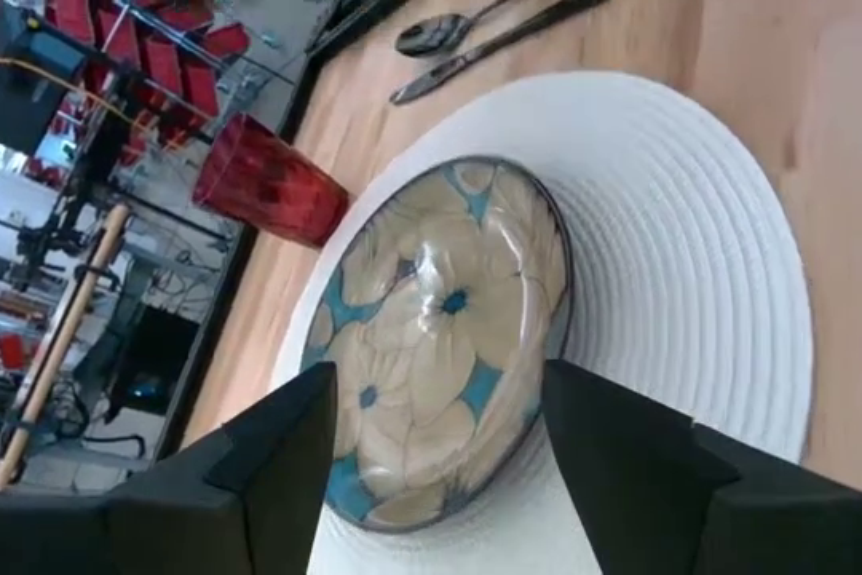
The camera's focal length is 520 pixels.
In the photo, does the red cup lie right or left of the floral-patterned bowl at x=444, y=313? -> left
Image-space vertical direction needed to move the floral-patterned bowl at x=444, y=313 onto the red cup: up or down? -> up
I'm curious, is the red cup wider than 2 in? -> yep
